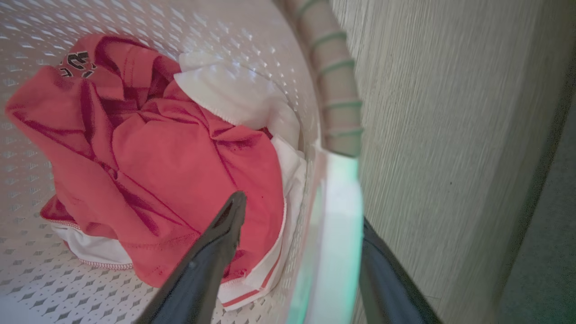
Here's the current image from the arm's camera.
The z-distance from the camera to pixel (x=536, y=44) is 18.1 centimeters.
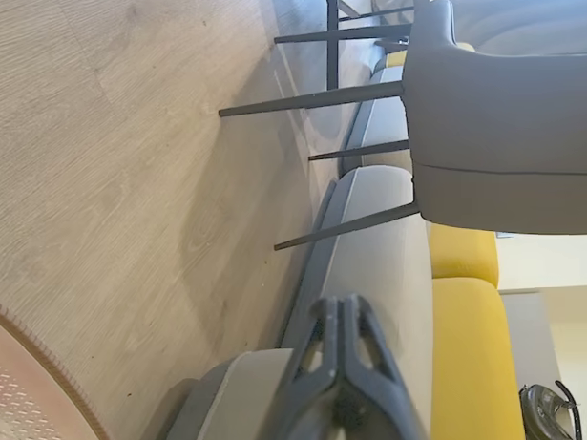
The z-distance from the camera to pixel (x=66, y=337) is 62.9 centimeters.
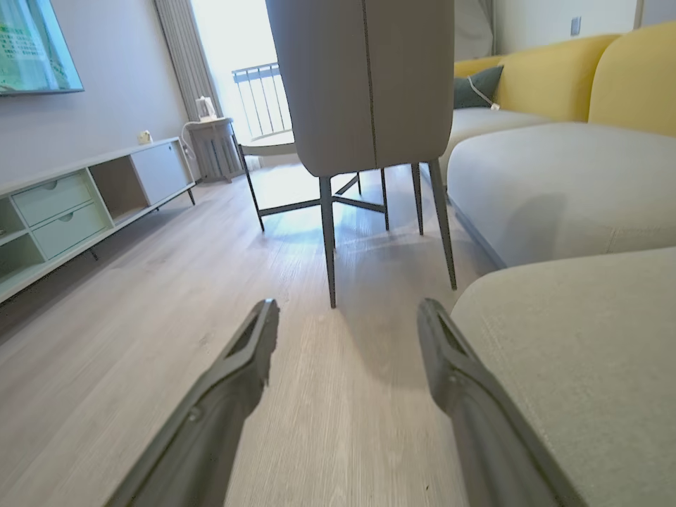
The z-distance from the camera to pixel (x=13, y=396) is 101.2 centimeters.
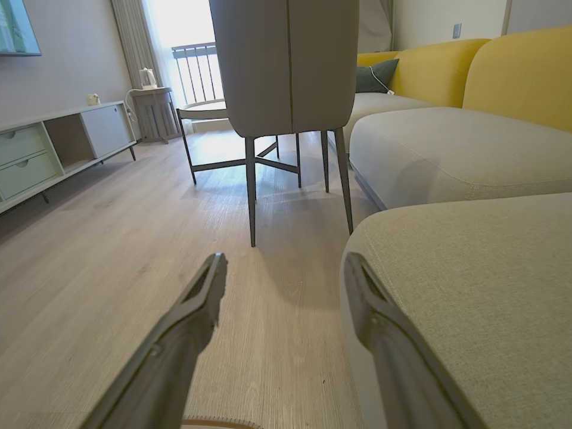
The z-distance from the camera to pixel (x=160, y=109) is 337.3 centimeters.
